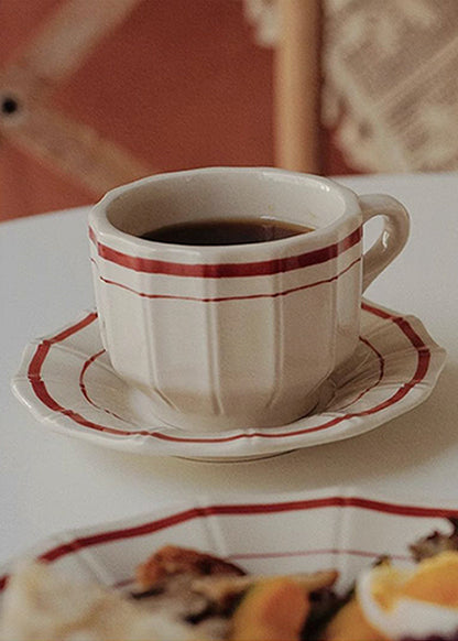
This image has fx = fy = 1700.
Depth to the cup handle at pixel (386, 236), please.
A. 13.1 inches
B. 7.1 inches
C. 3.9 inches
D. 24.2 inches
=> D.
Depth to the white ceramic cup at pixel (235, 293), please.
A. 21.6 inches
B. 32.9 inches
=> A.
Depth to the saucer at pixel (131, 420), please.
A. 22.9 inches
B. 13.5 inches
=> A.
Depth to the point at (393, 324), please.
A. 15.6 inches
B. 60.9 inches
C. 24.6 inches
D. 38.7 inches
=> C.
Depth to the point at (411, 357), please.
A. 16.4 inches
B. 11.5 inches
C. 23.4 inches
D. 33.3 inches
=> C.
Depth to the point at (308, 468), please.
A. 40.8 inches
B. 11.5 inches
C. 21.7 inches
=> C.
